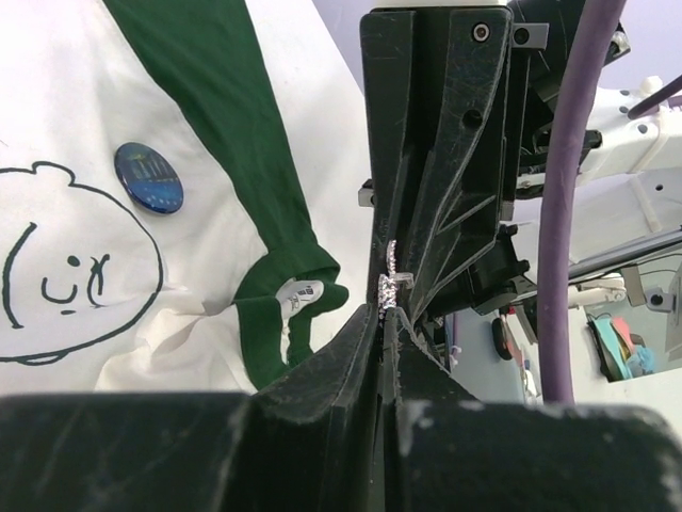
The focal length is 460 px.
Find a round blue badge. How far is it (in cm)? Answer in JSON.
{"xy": [147, 176], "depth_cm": 25.6}
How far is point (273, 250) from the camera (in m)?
0.346
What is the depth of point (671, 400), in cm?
237.9
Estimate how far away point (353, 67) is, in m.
0.734
